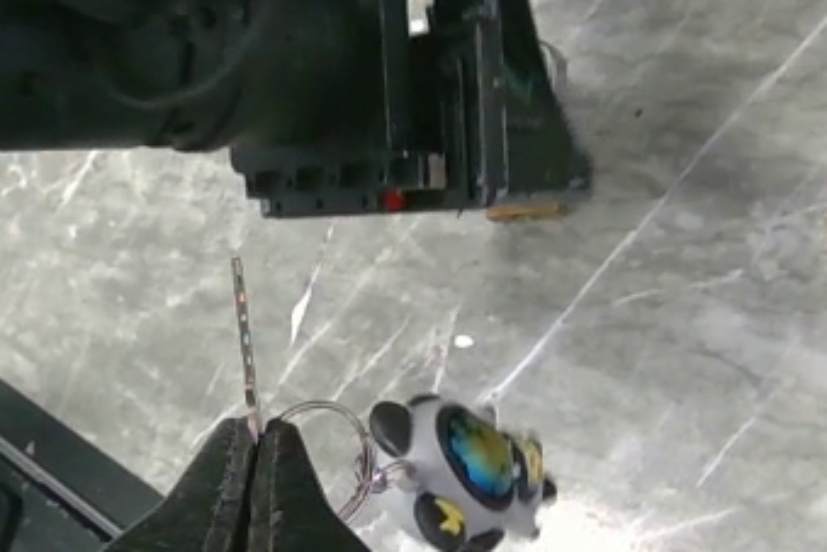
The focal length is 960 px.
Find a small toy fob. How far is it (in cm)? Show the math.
Position in the image: (477, 482)
Opposite edges: (441, 397), (494, 548)
Size in the image = √((494 − 441)² + (548 − 397)²) = 160 px
Real size ≈ 2.9 cm
Distance = focal length × real size / size in the image = 960 × 2.9 / 160 = 17.4 cm
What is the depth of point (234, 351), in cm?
47.2
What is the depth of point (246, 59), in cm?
23.6
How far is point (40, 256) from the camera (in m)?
0.579
